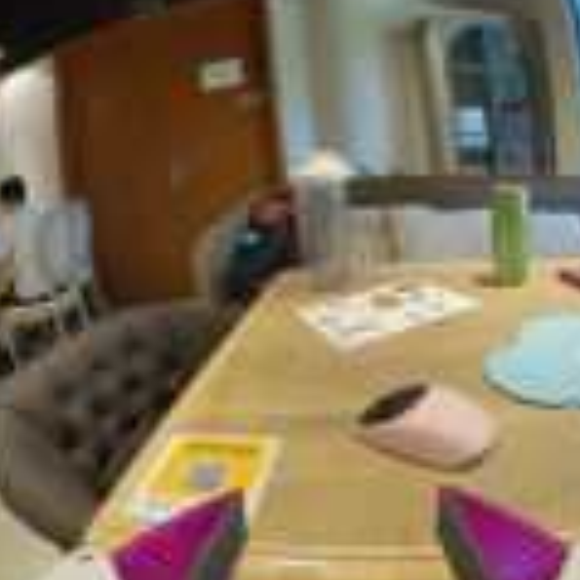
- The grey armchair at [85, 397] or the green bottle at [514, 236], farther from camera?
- The grey armchair
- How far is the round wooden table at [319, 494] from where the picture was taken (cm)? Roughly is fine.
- Approximately 26 cm
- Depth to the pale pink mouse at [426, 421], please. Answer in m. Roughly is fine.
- Approximately 0.28 m
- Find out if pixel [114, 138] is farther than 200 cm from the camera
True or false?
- True
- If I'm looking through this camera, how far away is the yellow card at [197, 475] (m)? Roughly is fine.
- Approximately 0.30 m
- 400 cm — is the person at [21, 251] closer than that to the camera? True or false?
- True
